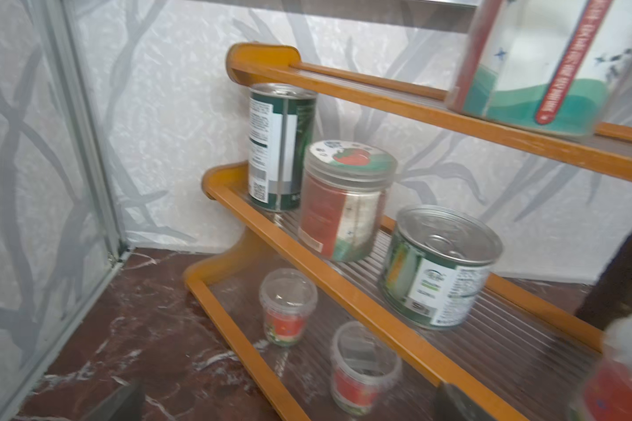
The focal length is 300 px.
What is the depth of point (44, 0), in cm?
35.8
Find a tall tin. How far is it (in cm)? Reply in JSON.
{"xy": [278, 148], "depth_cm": 31.6}
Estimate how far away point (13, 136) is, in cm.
35.0
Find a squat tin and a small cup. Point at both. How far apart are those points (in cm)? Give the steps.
Squat tin: at (439, 266), depth: about 20.3 cm
Small cup: at (287, 305), depth: about 34.0 cm
Offset across the image: about 11.8 cm
Depth offset = 34.0 - 20.3 = 13.7 cm
Straight-line distance = sqrt(offset across the image^2 + depth offset^2) = sqrt(11.8^2 + 13.7^2) = 18.1 cm
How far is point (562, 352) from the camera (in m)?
0.220
